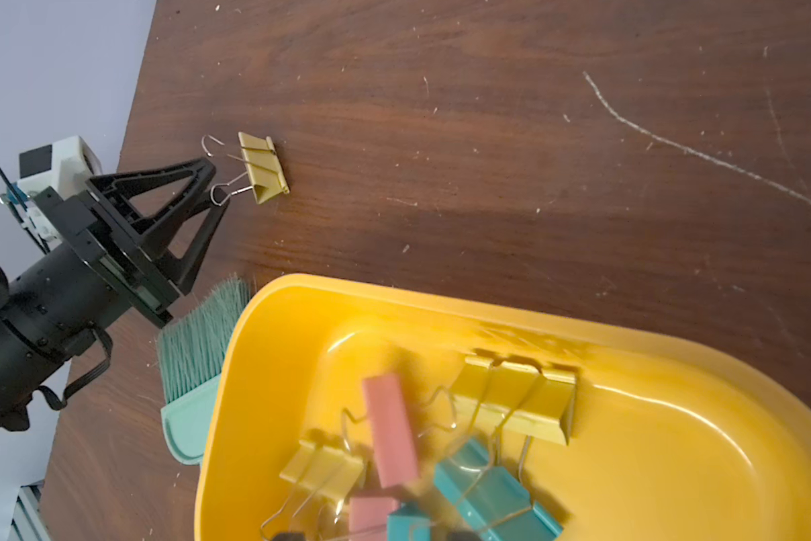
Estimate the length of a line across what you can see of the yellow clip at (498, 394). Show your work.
Real size: about 5.2 cm
Opposite edges: (451, 386), (573, 408)
Size in pixels = sqrt((573 - 451)^2 + (408 - 386)^2) = 124 px
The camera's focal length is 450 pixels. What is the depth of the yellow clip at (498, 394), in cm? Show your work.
Distance = focal length * real size / size in pixels = 450 * 5.2 / 124 = 18.9 cm
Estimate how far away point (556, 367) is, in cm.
20.1
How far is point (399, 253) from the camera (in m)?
0.27
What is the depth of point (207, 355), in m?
0.36
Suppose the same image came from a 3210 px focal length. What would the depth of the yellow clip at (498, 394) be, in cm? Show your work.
Distance = focal length * real size / size in pixels = 3210 * 5.2 / 124 = 134.6 cm
